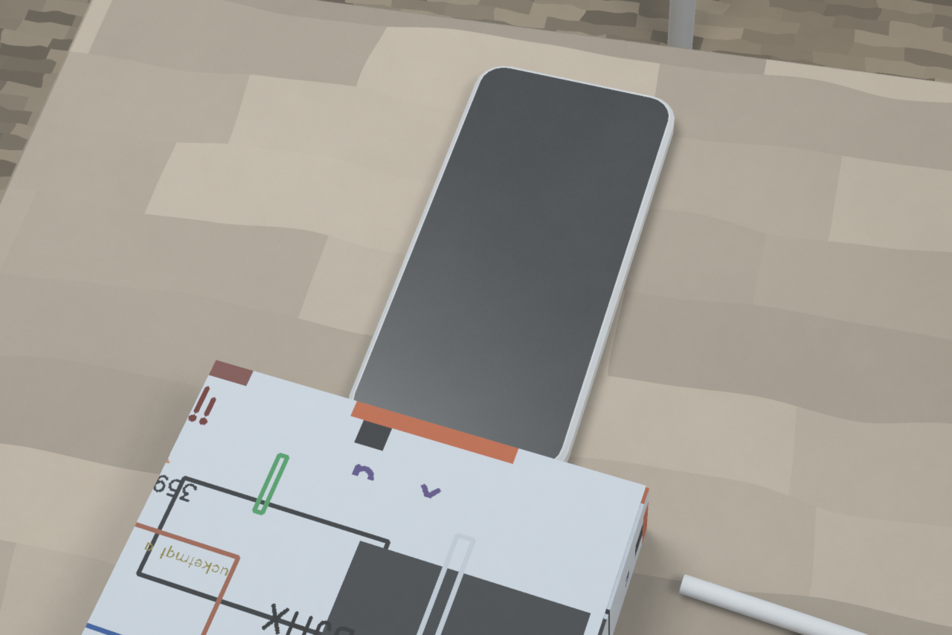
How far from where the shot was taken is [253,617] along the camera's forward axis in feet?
1.379

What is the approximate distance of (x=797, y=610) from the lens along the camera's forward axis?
442 millimetres

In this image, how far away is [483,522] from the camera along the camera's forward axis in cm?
42.9

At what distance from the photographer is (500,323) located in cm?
48.8

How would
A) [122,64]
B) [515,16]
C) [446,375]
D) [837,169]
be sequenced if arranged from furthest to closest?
[515,16]
[122,64]
[837,169]
[446,375]

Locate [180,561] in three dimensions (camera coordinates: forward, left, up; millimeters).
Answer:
(430, 83, -68)

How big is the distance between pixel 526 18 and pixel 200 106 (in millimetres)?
1263

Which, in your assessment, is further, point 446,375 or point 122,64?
point 122,64

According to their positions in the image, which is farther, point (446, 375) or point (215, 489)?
point (446, 375)

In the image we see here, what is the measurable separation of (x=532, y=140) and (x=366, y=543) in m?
0.163

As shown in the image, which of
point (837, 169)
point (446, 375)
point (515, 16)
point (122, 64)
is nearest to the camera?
point (446, 375)

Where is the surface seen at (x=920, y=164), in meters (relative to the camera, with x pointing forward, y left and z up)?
(0.516, -0.150, 0.052)

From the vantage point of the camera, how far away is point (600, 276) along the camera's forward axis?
0.494 meters

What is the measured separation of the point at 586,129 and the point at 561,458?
12.3 centimetres

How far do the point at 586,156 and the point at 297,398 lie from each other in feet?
0.445

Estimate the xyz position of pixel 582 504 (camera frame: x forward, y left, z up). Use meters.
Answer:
(0.430, -0.030, -0.052)

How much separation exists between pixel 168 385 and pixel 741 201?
19.9 cm

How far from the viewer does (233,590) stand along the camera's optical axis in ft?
1.393

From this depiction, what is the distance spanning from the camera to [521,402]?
1.552 ft

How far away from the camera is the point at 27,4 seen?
1841mm

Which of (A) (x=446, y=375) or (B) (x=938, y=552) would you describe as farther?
(A) (x=446, y=375)

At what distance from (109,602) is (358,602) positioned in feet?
0.228

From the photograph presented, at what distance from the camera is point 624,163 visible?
51.5cm
